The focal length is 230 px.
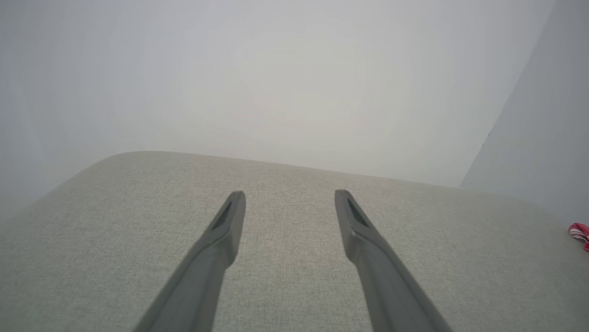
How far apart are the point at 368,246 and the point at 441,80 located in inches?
28.21

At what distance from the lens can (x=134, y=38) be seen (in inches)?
20.66

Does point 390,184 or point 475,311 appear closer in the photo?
point 475,311

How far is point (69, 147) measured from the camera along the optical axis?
621 millimetres

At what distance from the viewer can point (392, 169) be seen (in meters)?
0.735

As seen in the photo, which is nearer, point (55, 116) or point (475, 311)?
point (475, 311)

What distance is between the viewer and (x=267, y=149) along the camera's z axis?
26.37 inches

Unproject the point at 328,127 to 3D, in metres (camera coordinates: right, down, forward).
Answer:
(0.101, -0.092, 0.657)

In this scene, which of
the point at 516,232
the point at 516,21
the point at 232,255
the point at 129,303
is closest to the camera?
the point at 232,255

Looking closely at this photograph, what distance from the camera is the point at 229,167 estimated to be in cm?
45.8

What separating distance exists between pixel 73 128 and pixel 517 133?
1.337 m

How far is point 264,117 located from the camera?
0.630 meters

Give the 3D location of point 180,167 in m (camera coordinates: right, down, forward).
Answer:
(-0.218, 0.017, 0.435)

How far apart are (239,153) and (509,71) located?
820mm

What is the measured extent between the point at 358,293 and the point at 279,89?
503mm

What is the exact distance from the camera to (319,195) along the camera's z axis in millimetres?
393

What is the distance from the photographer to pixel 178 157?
1.557 feet
